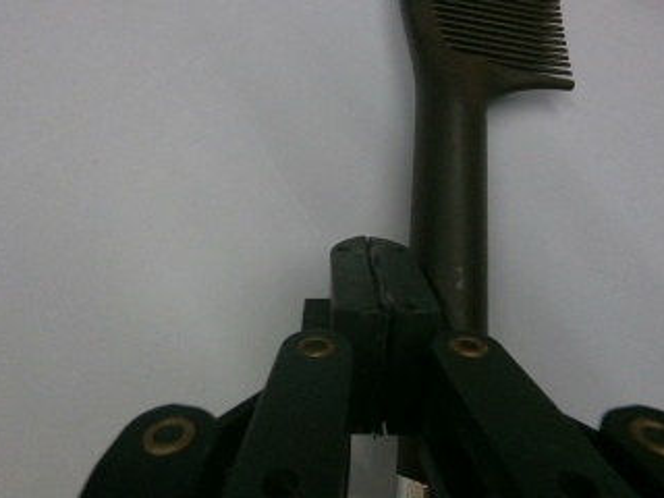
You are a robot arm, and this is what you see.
Q: camera to pixel (609, 81) distance pls
Answer in a sentence.
A: The camera is 13.5 centimetres from pixel (609, 81).
Q: Between pixel (567, 185) and pixel (241, 160), what's the distance? Answer in a sentence.
A: I'd say 9.1 centimetres.
Q: What's the distance to pixel (46, 57) from the camera position? Tell me briefly.
A: 13.2 centimetres or so.
Q: Tell me if pixel (567, 185) is beyond 6 centimetres from the camera.
A: yep
Q: What is the distance between the camera and pixel (499, 169)? Tell me briefly.
A: About 12.6 centimetres from the camera.
Q: Would pixel (584, 272) be more than 22 centimetres from the camera in this shot?
A: nope
Q: Pixel (140, 25) and pixel (499, 169): distance? Tell me briefly.
A: Around 11.4 centimetres.
